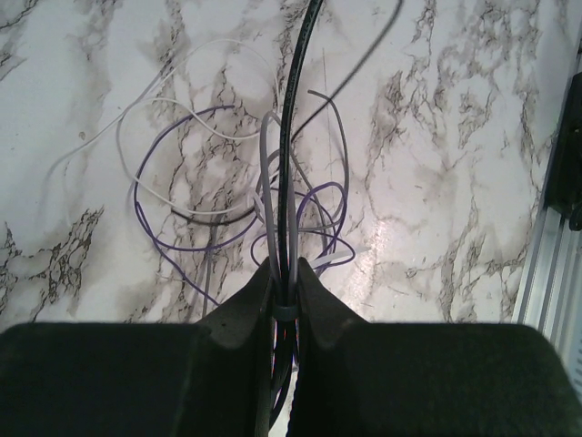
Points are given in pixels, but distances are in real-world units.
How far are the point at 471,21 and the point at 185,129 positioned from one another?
35.9 centimetres

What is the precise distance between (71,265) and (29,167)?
74mm

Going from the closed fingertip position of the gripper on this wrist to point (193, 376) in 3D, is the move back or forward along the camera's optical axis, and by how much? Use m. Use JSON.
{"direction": "back", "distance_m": 0.110}

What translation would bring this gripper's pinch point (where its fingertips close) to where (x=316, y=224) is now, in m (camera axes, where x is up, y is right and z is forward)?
(0.014, 0.028, 0.156)

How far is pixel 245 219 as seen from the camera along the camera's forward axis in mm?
286

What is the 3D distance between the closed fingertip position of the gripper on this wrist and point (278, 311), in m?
0.041

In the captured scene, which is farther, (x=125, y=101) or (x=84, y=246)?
(x=125, y=101)

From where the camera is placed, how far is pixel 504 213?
0.379 metres

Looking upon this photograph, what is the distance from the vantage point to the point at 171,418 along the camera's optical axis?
0.033 metres

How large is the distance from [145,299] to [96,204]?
0.251ft

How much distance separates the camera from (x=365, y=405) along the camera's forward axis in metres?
0.036

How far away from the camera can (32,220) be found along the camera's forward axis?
238mm

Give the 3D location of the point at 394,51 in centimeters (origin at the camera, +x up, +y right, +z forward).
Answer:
(17.4, 10.7, 36.6)

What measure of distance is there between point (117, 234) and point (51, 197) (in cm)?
5.0

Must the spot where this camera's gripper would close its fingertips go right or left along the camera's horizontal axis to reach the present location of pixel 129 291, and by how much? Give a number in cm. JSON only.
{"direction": "left", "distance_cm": 10.7}

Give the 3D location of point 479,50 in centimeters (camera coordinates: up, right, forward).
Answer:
(19.6, 21.9, 40.8)

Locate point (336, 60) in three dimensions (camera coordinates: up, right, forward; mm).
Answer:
(153, 44, 340)

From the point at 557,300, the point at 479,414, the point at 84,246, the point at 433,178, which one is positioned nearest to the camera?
the point at 479,414

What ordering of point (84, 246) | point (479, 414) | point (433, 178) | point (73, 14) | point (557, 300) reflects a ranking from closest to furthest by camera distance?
point (479, 414), point (84, 246), point (73, 14), point (433, 178), point (557, 300)

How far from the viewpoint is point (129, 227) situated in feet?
0.844

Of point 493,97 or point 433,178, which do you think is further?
point 493,97

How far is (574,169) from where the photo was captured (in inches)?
16.46

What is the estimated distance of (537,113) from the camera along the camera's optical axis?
42.4cm

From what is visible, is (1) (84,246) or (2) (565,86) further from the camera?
(2) (565,86)

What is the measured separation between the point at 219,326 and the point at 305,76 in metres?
0.294

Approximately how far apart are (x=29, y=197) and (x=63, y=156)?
0.035m

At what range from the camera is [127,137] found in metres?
0.267
